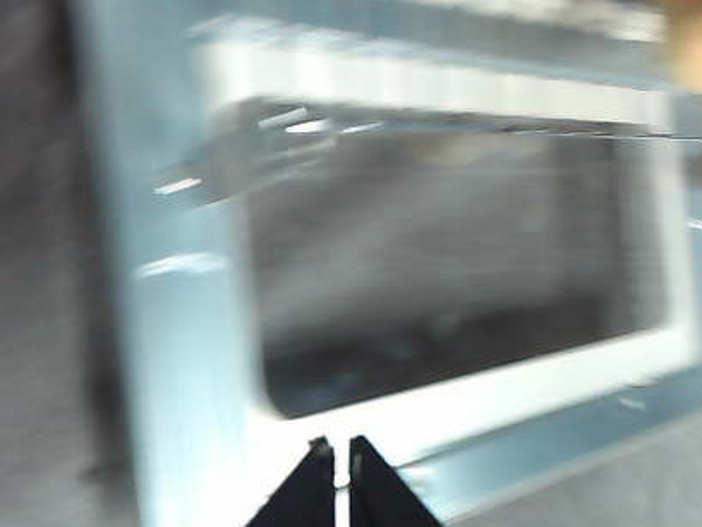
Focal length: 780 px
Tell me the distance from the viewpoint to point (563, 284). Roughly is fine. 362 millimeters.
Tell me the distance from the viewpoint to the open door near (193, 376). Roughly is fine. 196 millimeters.
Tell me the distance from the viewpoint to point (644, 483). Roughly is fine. 396 millimeters.
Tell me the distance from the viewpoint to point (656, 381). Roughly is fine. 338 millimeters.
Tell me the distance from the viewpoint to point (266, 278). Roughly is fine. 259 millimeters.
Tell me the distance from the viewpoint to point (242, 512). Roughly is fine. 203 millimeters.
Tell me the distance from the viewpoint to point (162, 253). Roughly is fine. 193 millimeters.
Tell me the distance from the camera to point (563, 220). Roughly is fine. 365 millimeters.
